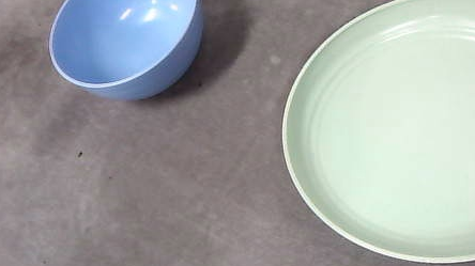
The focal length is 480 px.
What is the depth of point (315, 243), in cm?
33.3
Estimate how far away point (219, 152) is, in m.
0.383
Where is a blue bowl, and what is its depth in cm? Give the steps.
Pixel: (128, 28)
Endpoints: (52, 26), (202, 26)
Apparent size = 202 - 52 = 150 px
Physical size ~ 12.9 cm
Distance from the camera = focal length * physical size / apparent size = 480 * 12.9 / 150 = 41.3 cm
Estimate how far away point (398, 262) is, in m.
0.312
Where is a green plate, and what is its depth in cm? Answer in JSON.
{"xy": [437, 113], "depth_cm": 33.5}
